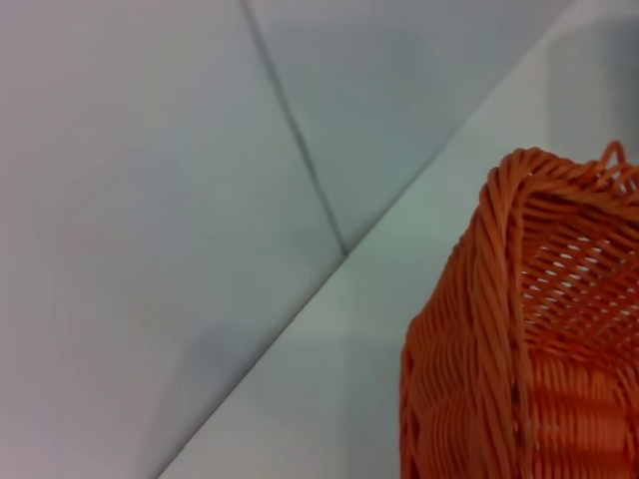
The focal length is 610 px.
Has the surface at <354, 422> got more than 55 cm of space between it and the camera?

no

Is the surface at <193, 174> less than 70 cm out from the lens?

yes

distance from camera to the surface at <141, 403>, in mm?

That's 411 mm.

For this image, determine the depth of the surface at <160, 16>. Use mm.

The depth is 302 mm.

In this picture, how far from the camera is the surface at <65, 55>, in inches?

Estimated at 10.8 in.

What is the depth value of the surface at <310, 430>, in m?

Roughly 0.436 m from the viewpoint.

